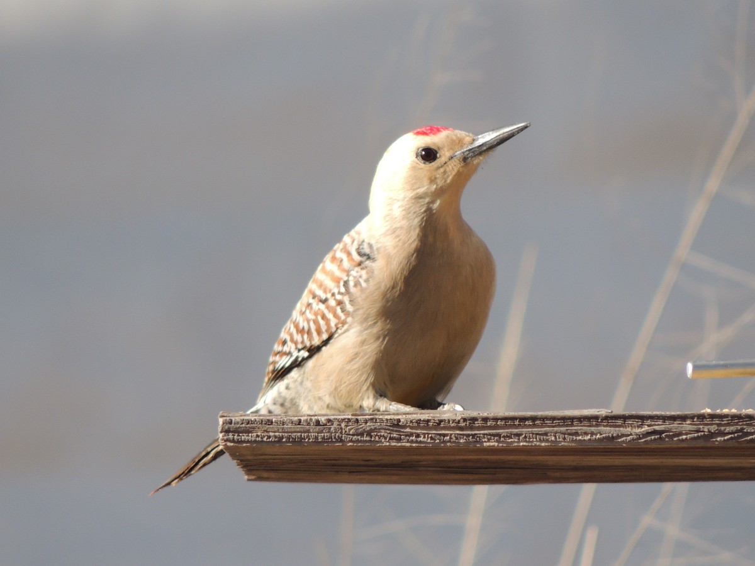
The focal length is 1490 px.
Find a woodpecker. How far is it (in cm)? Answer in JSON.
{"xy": [388, 294], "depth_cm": 61.7}
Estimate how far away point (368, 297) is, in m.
0.619
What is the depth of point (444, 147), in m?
0.628
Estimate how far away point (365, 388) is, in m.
0.620
